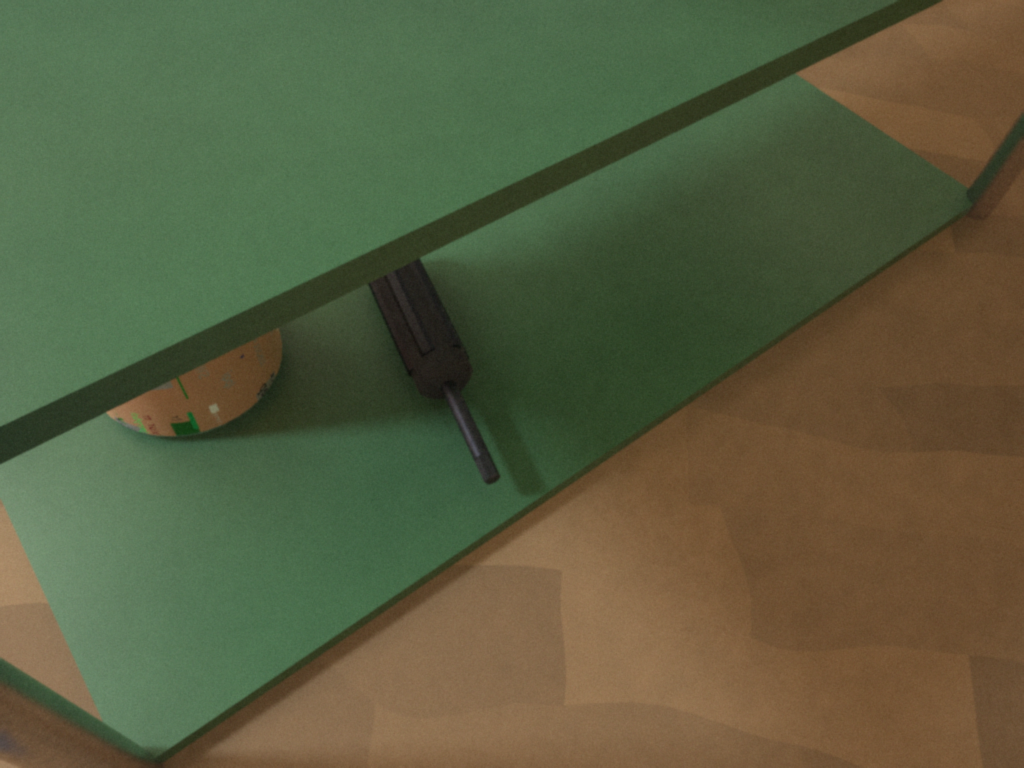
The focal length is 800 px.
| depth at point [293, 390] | 13 inches. |
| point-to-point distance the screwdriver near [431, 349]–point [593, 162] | 6 inches. |
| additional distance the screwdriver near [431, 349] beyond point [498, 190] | 6 inches. |
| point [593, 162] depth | 7 inches. |
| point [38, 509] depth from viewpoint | 11 inches. |
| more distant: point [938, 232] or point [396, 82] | Point [938, 232]. |
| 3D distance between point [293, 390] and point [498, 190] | 8 inches. |
